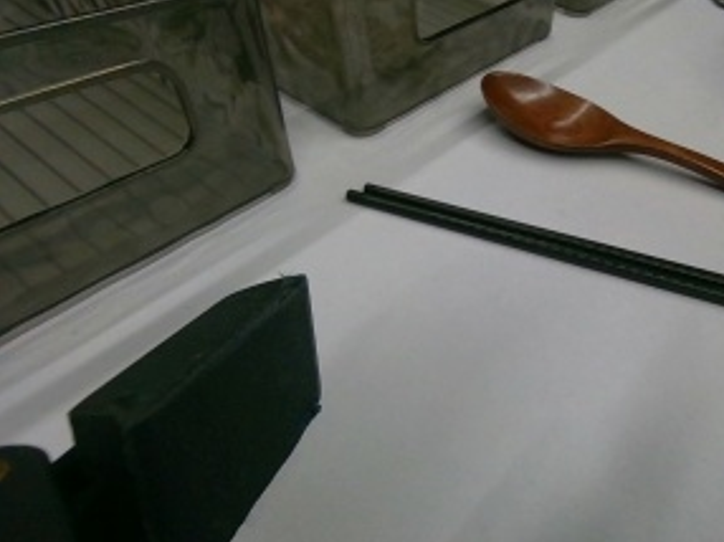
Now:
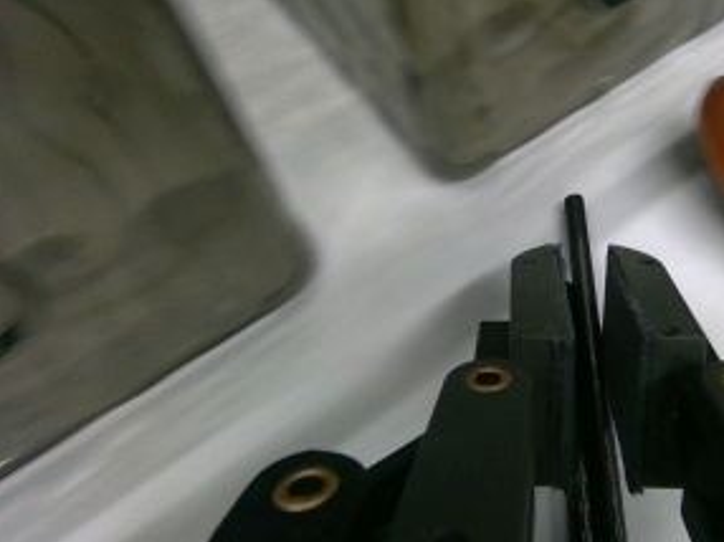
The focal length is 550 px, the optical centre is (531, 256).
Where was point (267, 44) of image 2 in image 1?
hidden
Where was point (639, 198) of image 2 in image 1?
[463, 135]
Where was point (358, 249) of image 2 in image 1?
[316, 167]
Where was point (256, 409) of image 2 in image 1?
[273, 229]
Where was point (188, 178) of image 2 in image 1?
[253, 90]
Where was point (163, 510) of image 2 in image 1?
[231, 270]
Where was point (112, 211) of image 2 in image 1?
[227, 98]
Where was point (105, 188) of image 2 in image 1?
[227, 85]
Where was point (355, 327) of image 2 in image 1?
[320, 195]
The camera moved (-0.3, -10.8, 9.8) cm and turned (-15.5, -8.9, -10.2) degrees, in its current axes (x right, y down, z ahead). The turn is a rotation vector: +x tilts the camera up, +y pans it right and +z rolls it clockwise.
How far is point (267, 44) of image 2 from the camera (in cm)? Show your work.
Same point in image 1: hidden, so can't triangulate
Estimated depth ≈ 14.1 cm
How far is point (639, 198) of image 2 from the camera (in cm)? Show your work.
Same point in image 1: (463, 135)
Lens distortion: small
Corrected for the turn = (463, 135) rotated by (15.5, 8.9, 10.2) degrees = (585, -38)
Shift in y = -38 − 198 = -236 px
Pixels from centre = -38 − 256 = -294 px
Depth = (focal length × move down − pixels from centre × move ahead) / shift = (550 × (-10.8) − (-294) × 9.8) / (-236) = (-5940 − (-2881.2)) / (-236) = -3058.8 / (-236) = 13.0 cm
